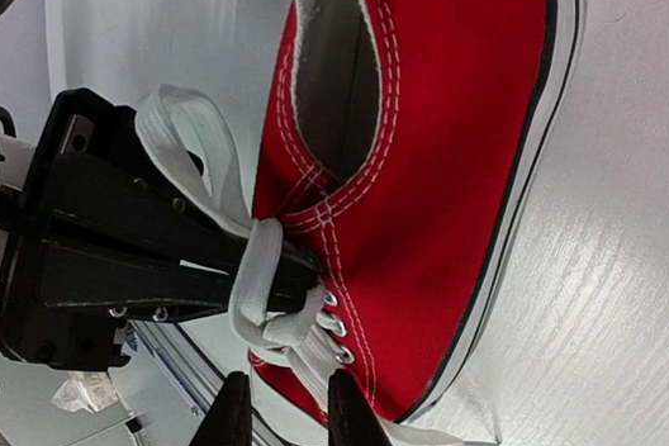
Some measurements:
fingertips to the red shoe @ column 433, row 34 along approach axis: 2.7 cm
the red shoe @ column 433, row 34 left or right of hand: right
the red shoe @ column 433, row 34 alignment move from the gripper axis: 2.7 cm right / 7.4 cm up
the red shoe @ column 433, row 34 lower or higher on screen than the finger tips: higher
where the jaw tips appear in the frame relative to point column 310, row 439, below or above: above
